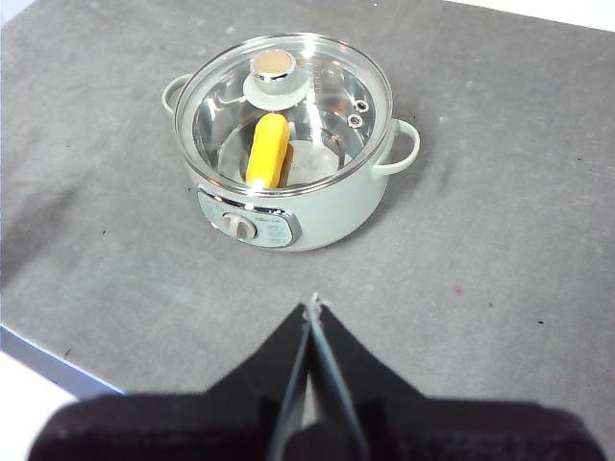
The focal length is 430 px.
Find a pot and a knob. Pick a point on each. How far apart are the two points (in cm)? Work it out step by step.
Pot: at (257, 85), depth ≈ 44.7 cm
Knob: at (240, 226), depth ≈ 45.4 cm
Gap in the image plane ≈ 14.6 cm
Depth gap = 45.4 - 44.7 = 0.7 cm
Total distance = √(gap in the image plane² + depth gap²) = √(14.6² + 0.7²) = 14.6 cm
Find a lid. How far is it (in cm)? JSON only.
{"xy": [221, 112], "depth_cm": 53.5}
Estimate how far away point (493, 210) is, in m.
0.544
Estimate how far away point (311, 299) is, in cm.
50.4
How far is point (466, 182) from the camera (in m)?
0.568
